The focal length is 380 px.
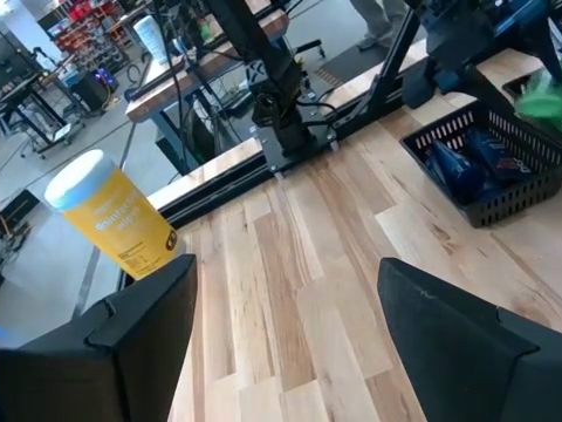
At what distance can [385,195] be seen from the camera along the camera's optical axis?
519 mm

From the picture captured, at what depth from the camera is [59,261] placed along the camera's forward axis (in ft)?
9.800

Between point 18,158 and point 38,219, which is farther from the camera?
point 18,158

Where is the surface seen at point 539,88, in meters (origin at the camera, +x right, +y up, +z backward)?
(0.267, 0.127, -0.411)

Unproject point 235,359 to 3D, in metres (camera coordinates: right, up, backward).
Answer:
(-0.054, -0.174, -0.440)

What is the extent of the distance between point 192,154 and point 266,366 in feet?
5.242

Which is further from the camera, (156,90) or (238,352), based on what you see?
(156,90)

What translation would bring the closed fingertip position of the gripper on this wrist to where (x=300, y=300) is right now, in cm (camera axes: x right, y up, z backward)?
(2.0, -8.8, -35.0)

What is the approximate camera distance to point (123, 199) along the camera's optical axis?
21.39 inches

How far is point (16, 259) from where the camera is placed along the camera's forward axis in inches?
133.65

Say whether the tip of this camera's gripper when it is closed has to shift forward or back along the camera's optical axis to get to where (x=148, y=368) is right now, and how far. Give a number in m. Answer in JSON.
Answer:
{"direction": "back", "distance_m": 0.039}

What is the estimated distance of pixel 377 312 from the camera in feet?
1.322

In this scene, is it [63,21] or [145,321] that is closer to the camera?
[145,321]

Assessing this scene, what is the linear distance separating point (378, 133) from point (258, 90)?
206 mm

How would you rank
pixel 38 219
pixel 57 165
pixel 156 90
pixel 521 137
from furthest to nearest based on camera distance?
pixel 57 165 > pixel 38 219 > pixel 156 90 > pixel 521 137

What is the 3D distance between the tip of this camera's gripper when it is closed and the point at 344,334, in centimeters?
31.7

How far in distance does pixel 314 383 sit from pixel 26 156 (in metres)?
6.149

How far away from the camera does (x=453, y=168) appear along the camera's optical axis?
0.423 metres

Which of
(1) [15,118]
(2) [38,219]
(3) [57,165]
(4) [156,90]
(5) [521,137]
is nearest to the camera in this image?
(5) [521,137]

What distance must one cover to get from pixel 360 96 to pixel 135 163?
127.55 inches

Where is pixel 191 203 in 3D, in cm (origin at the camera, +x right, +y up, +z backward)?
(-17.7, 1.5, -73.8)

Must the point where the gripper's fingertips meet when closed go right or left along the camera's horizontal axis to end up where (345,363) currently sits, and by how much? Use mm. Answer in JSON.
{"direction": "right", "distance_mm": 61}

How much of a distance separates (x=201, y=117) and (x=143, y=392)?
2707 mm

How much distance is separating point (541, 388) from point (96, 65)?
6.092 m

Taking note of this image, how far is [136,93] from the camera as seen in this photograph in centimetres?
165.8

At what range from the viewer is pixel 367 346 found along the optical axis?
38.2 cm

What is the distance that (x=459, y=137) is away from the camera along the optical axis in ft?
1.641
